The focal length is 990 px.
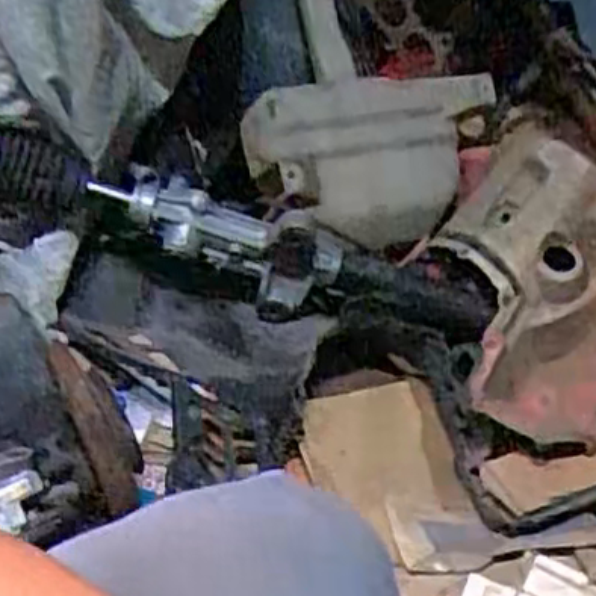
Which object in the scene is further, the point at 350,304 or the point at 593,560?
the point at 350,304

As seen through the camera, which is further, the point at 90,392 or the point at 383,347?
the point at 383,347

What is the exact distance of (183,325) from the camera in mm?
1062

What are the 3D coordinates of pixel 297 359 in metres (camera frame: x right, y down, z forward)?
(-0.001, 0.064, 1.033)

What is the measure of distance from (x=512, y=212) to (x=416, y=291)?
0.412 ft

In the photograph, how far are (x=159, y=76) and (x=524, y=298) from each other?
0.455 m

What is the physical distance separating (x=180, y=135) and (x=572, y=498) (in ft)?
1.893

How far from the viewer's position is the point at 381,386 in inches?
41.10

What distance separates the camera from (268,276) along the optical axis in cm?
104.4

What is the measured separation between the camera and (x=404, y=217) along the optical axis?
1.152 meters

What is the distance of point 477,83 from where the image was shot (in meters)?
1.105

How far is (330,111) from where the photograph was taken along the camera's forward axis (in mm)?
1057

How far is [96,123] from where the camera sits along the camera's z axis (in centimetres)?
97.7

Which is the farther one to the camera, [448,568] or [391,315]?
[391,315]

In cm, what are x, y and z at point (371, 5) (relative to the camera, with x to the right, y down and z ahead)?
(8.4, -33.9, 118.8)

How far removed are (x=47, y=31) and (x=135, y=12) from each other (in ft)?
0.444

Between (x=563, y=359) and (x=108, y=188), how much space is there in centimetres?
49.9

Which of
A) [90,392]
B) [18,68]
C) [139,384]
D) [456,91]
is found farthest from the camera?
[456,91]

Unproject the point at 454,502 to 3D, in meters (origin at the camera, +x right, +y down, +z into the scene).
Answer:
(0.157, 0.206, 0.997)

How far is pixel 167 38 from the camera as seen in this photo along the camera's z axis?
41.07 inches

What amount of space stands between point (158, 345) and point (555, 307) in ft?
1.377

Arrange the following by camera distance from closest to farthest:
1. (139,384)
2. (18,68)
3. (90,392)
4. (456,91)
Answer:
(90,392) → (18,68) → (139,384) → (456,91)

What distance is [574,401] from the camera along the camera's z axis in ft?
3.421
